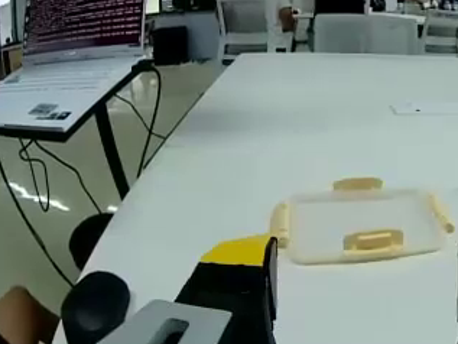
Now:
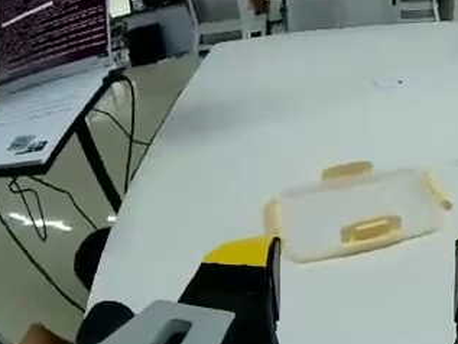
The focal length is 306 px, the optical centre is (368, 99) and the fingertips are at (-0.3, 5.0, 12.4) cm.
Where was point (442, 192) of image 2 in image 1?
[446, 216]
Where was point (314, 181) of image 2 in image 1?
[325, 191]
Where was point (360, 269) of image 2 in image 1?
[362, 277]
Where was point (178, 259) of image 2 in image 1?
[180, 249]
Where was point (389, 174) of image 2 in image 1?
[397, 192]
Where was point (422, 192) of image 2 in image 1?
[426, 214]
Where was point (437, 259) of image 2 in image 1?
[437, 275]
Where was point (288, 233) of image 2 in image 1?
[294, 235]
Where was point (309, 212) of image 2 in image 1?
[317, 218]
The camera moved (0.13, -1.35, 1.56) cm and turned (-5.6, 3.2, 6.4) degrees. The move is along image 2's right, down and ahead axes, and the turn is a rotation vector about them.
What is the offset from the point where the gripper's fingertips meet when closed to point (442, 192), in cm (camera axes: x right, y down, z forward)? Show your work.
Same point in image 1: (446, 216)
Lens distortion: too large to triangulate
Depth ~ 33.4 cm
Right of the camera ~ 8.5 cm
Down from the camera ~ 10.7 cm
Offset = (right, down, depth) - fingertips = (8.5, 10.7, 33.4) - (-0.3, 5.0, 12.4) = (8.8, 5.7, 21.0) cm
Between the fingers? no
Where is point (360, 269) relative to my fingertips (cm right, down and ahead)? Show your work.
Same point in image 1: (362, 277)
Lens distortion: too large to triangulate
Depth ~ 25.5 cm
Right of the camera ~ -0.8 cm
Down from the camera ~ 15.9 cm
Offset = (right, down, depth) - fingertips = (-0.8, 15.9, 25.5) - (-0.3, 5.0, 12.4) = (-0.5, 10.9, 13.1) cm
Between the fingers? no
